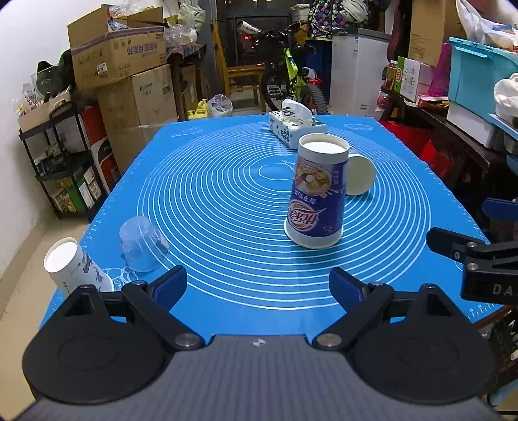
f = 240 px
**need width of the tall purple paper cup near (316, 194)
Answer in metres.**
0.060 m

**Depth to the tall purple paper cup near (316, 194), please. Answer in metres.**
0.253 m

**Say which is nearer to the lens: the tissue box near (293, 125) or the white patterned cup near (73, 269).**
the white patterned cup

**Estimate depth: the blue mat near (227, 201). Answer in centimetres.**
37.4 cm

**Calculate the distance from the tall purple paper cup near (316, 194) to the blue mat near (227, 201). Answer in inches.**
6.5 in

